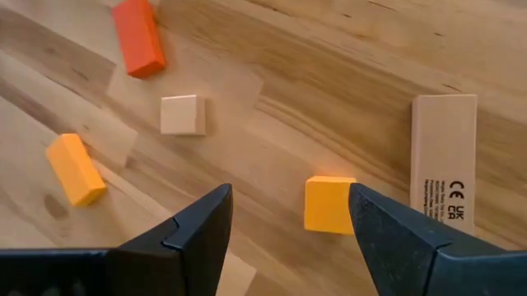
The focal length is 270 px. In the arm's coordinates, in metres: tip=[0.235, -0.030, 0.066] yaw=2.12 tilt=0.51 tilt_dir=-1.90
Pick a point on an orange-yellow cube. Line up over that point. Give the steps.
Orange-yellow cube: at (329, 205)
Spot straight below the gripper: (319, 180)
Offset right in the image ~ 0.007 m
Offset up in the image ~ -0.016 m
Image right, in the arm's axes = (cos(yaw), sin(yaw)) = (cos(2.12), sin(2.12)) = (-0.522, 0.853)
Image up, in the arm's axes = (-sin(yaw), cos(yaw)) = (-0.853, -0.522)
Move = offset right * image right + offset up * image up = 0.007 * (-0.522, 0.853) + (-0.016) * (-0.853, -0.522) = (0.010, 0.014) m
Target = tip + move = (0.235, -0.030) + (0.010, 0.014) = (0.245, -0.016) m
Length of the move = sqrt(0.010**2 + 0.014**2) = 0.017 m
Lined up before the move (within 0.02 m)? 0.017 < 0.02, so yes
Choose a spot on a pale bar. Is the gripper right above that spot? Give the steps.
Pale bar: at (444, 154)
Spot straight below the gripper: (319, 180)
Offset right in the image ~ 0.071 m
Offset up in the image ~ 0.016 m
Image right, in the arm's axes = (cos(yaw), sin(yaw)) = (cos(2.12), sin(2.12)) = (-0.522, 0.853)
Image up, in the arm's axes = (-sin(yaw), cos(yaw)) = (-0.853, -0.522)
Move = offset right * image right + offset up * image up = 0.071 * (-0.522, 0.853) + 0.016 * (-0.853, -0.522) = (-0.051, 0.052) m
Target = tip + move = (0.235, -0.030) + (-0.051, 0.052) = (0.184, 0.022) m
Length of the move = sqrt((-0.051)**2 + 0.052**2) = 0.073 m
Lined up (within 0.02 m)? 0.073 >= 0.02, so no
